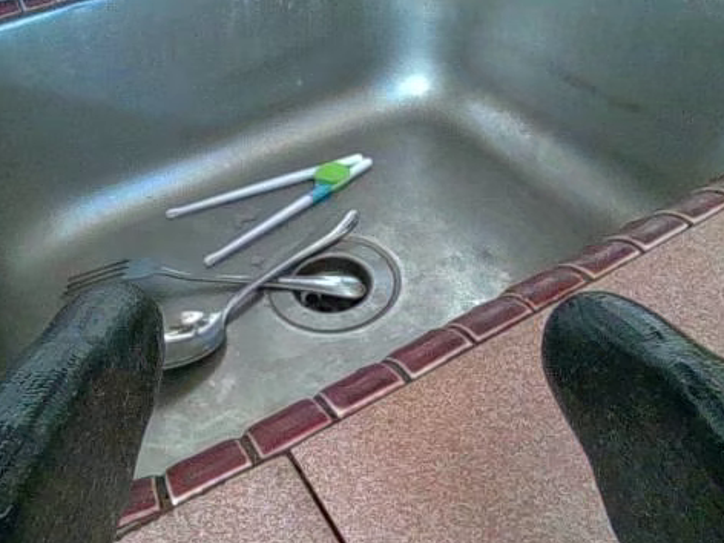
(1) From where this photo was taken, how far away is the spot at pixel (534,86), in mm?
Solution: Approximately 440 mm.
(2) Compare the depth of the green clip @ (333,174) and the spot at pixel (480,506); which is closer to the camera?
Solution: The spot at pixel (480,506), I think.
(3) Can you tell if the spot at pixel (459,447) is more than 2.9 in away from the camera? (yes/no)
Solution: yes
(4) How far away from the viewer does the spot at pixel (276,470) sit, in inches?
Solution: I'd estimate 5.0 in.
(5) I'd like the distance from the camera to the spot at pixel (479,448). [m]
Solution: It's 0.131 m away.
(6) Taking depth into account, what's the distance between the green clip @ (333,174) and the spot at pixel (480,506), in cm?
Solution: Around 35.1 cm, point to point.
